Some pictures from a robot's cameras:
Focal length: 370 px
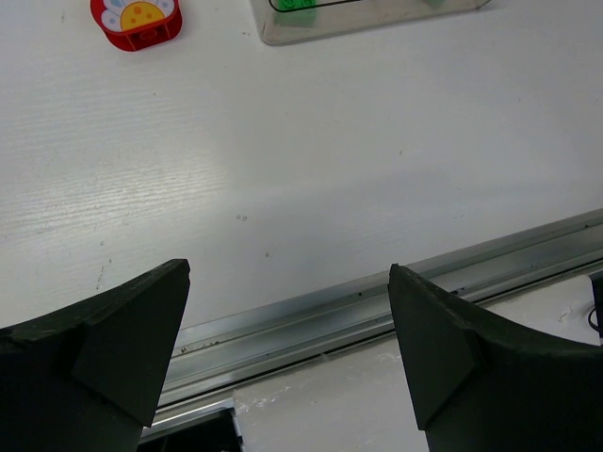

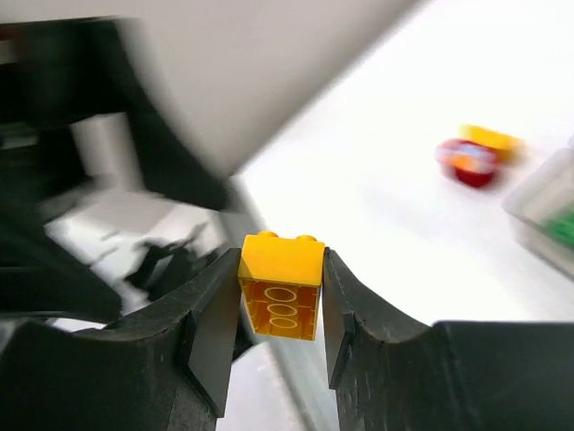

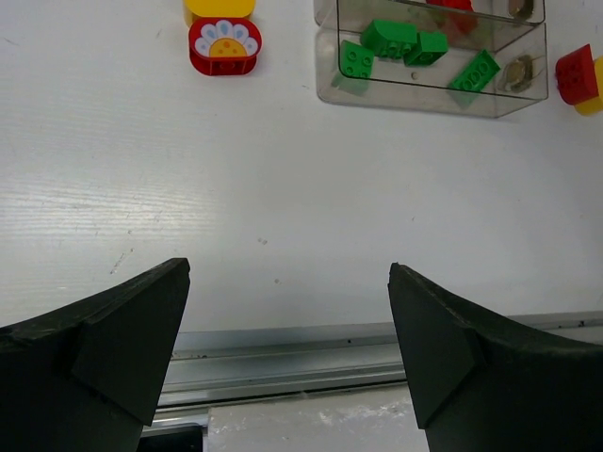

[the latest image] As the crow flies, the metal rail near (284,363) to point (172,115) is 26 cm.
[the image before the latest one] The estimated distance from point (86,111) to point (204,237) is 46 cm.
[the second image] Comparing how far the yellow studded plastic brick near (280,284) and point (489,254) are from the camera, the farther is point (489,254).
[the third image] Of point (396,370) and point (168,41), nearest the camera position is point (168,41).
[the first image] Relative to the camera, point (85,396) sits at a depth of 8 cm.
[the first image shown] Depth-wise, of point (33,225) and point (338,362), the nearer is point (33,225).
